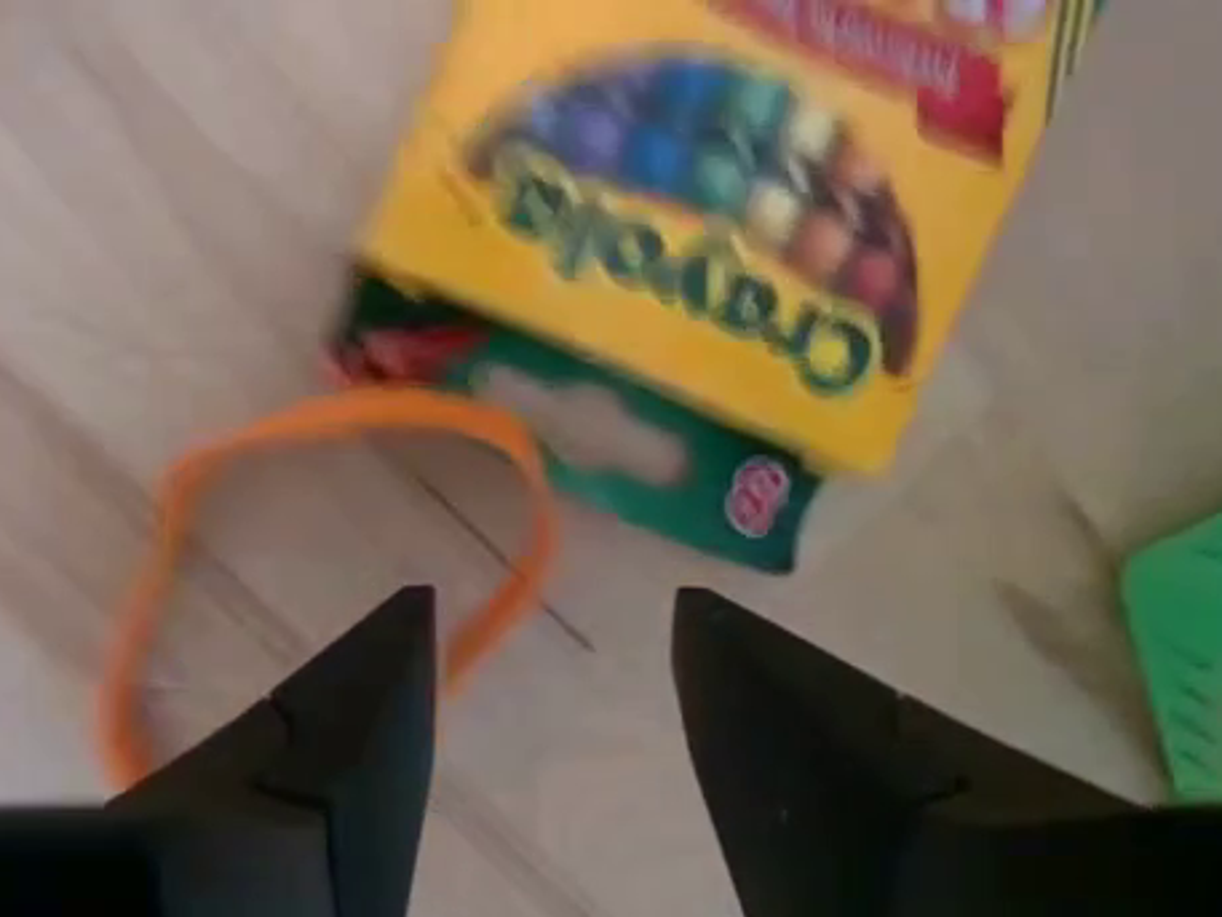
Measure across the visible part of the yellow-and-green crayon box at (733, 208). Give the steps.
Real span ≈ 7.0 cm
Edge pixels: (431, 83), (962, 304)
Span in pixels = √((962 - 431)² + (304 - 83)²) = 575 px
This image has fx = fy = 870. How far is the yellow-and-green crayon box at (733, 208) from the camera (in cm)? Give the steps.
Depth = focal length · real span / span in pixels = 870 · 7.0 / 575 = 10.6 cm
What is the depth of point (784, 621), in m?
0.126
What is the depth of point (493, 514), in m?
0.115
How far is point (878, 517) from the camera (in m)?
0.125
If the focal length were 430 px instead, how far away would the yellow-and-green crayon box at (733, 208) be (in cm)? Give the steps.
Depth = focal length · real span / span in pixels = 430 · 7.0 / 575 = 5.2 cm
